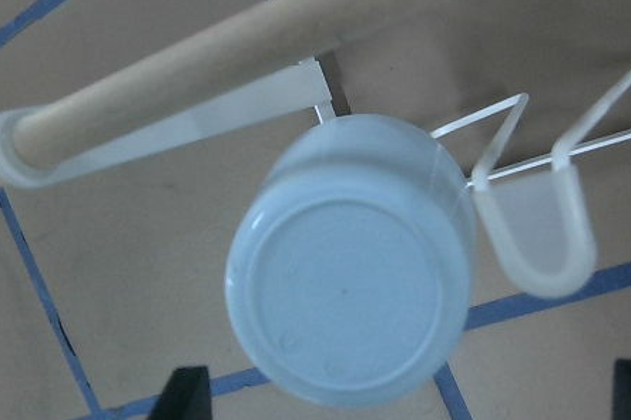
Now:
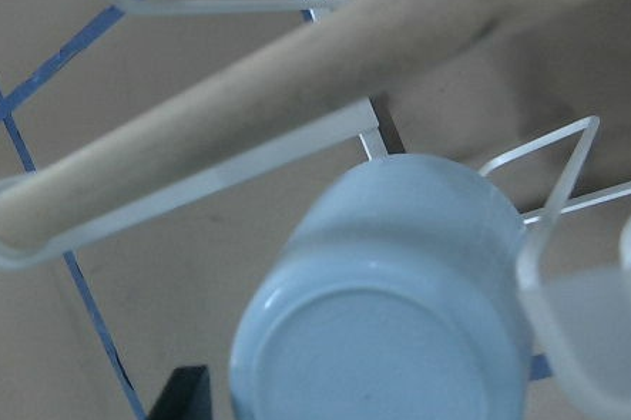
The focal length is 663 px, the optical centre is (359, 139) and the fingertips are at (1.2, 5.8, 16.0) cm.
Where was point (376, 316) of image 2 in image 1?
[352, 224]
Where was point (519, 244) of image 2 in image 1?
[463, 186]
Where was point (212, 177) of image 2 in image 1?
[193, 124]
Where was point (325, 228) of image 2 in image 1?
[304, 160]
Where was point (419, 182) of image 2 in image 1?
[378, 130]
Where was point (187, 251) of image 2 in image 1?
[137, 217]
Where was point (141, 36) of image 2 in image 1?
[100, 9]
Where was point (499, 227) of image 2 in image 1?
[446, 171]
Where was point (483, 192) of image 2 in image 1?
[432, 145]
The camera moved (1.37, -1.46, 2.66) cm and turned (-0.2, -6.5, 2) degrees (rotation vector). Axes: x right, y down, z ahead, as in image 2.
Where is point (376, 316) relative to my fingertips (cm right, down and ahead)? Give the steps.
Match in image 1: (352, 224)
Lens distortion: small
Without the rotation = (352, 224) rotated by (0.2, 6.5, -2) degrees = (430, 221)
Disparity in y = 221 − 316 = -95 px
Pixels from centre = 221 − 139 = 82 px
Depth = (focal length × move down − pixels from centre × move ahead) ÷ disparity = (663 × (-1.46) − 82 × 2.66) ÷ (-95) = (-967.98 − 218.12) ÷ (-95) = -1186.1 ÷ (-95) = 12.5 cm
Right of the camera = (x − centre x) × depth ÷ focal length = (376 − 359) × 12.5 ÷ 663 = 0.3 cm
Down from the camera = (y − centre y) × depth ÷ focal length = (316 − 139) × 12.5 ÷ 663 = 3.3 cm
From the fingertips = (right, down, depth) − fingertips = (0.3, 3.3, 12.5) − (1.2, 5.8, 16.0) = (-0.9, -2.5, -3.5) cm
Between the fingers? no
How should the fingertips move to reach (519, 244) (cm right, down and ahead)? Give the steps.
Match in image 1: (463, 186)
Lens distortion: small
Without the rotation = (463, 186) rotated by (0.2, 6.5, -2) degrees = (543, 180)
Disparity in y = 180 − 244 = -64 px
Pixels from centre = 180 − 139 = 41 px
Depth = (focal length × move down − pixels from centre × move ahead) ÷ disparity = (663 × (-1.46) − 41 × 2.66) ÷ (-64) = (-967.98 − 109.06) ÷ (-64) = -1077.04 ÷ (-64) = 16.8 cm
Right of the camera = (x − centre x) × depth ÷ focal length = (519 − 359) × 16.8 ÷ 663 = 4.1 cm
Down from the camera = (y − centre y) × depth ÷ focal length = (244 − 139) × 16.8 ÷ 663 = 2.7 cm
From the fingertips = (right, down, depth) − fingertips = (4.1, 2.7, 16.8) − (1.2, 5.8, 16.0) = (2.9, -3.1, 0.8) cm
Between the fingers? no
